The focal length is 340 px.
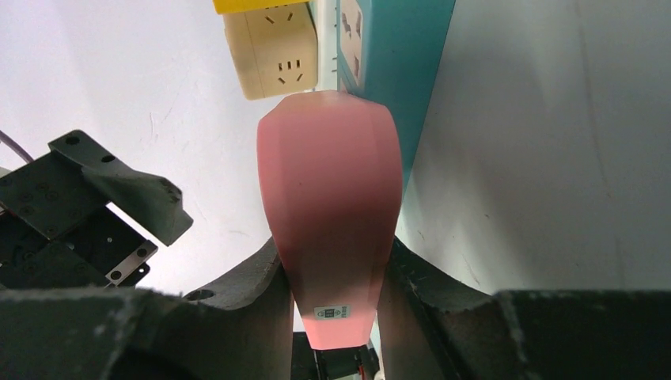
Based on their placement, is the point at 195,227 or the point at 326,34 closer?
the point at 326,34

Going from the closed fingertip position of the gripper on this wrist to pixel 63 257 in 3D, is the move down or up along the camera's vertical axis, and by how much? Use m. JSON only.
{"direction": "down", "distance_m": 0.022}

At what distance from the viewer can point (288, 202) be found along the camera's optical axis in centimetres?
8.4

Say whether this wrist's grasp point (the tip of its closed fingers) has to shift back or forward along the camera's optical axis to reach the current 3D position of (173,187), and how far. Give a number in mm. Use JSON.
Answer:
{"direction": "forward", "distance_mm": 35}

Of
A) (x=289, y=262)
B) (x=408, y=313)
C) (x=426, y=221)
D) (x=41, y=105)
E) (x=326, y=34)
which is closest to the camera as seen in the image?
(x=408, y=313)

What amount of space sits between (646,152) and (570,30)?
32mm

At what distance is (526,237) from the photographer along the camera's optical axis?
0.106m

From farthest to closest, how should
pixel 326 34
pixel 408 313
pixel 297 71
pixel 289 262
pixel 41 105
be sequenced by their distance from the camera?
pixel 41 105
pixel 297 71
pixel 326 34
pixel 289 262
pixel 408 313

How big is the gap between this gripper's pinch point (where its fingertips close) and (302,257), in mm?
52

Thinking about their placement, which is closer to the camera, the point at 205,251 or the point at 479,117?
the point at 479,117

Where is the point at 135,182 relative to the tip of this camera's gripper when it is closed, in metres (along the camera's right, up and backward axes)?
(-0.116, 0.022, -0.045)

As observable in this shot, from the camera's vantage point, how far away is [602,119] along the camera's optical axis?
73mm

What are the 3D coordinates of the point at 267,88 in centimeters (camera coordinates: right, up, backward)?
(-5.2, 7.7, -25.3)

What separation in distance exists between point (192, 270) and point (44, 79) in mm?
499

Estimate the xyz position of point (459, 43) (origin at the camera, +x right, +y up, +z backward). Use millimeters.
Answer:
(43, 53, -121)

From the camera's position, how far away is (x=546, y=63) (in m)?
0.085

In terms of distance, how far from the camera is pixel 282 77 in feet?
0.810

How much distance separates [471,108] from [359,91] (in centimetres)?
4.8

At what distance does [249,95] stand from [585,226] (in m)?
0.229

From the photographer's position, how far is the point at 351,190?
85 millimetres

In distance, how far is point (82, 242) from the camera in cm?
21.1

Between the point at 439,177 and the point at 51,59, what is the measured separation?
847 mm

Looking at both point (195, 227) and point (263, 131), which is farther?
point (195, 227)

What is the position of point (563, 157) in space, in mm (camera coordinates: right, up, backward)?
(57, 9, -86)

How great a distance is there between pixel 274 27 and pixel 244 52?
0.087 feet

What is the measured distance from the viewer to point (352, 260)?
0.336 ft

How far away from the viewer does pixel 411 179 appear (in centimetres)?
19.6
